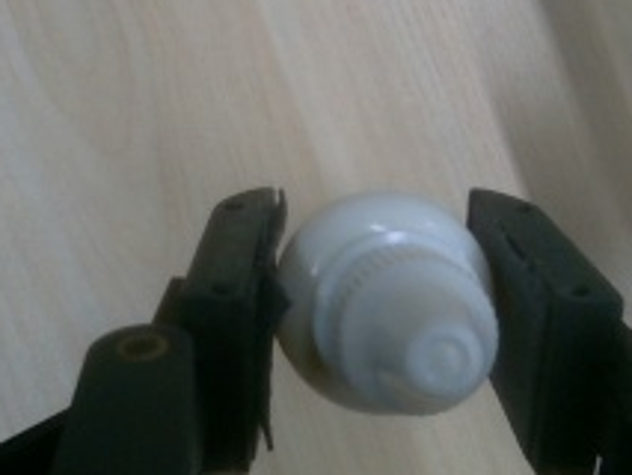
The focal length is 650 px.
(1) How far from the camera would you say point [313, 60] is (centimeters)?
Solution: 16.3 cm.
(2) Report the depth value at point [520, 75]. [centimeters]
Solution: 16.3 cm.
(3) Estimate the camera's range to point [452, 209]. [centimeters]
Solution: 16.6 cm.
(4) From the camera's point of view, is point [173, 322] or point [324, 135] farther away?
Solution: Point [324, 135].
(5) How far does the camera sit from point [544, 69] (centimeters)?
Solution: 16.3 cm.
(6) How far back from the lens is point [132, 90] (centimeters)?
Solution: 16.4 cm.
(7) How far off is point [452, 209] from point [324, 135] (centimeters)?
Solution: 3.8 cm.
